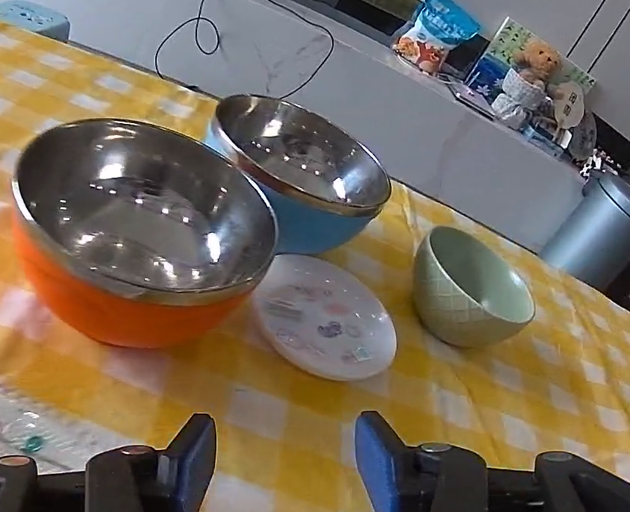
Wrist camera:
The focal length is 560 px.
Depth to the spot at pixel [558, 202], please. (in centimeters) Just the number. 162.5
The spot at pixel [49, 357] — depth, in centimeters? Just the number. 22.6
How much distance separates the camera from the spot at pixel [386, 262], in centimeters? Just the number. 42.4
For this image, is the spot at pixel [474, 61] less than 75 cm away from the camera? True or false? False
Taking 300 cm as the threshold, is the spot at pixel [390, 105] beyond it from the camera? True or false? False
